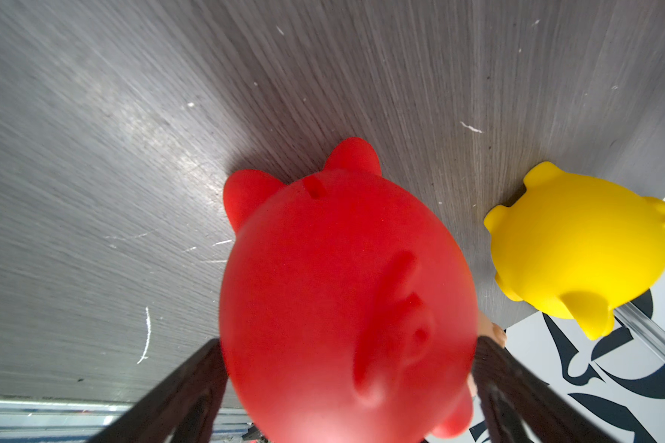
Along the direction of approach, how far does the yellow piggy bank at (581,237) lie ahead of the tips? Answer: 86 millimeters
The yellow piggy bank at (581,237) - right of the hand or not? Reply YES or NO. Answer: YES
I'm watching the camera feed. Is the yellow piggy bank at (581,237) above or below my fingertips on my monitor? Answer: above
